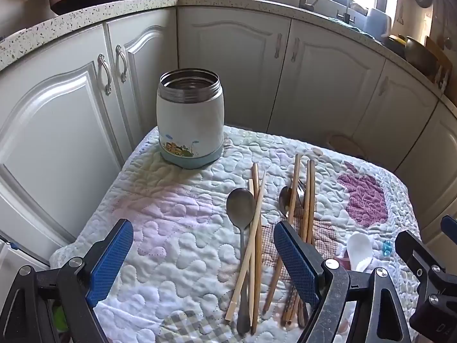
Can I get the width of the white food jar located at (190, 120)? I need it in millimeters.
Approx. 95 millimeters
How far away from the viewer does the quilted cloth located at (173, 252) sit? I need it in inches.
Approx. 8.7 inches
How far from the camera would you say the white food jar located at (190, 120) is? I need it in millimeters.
Approx. 246 millimeters
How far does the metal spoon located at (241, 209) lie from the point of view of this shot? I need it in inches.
Approx. 9.9 inches
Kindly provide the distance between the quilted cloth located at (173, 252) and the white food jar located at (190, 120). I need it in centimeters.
Approx. 16.3 centimeters
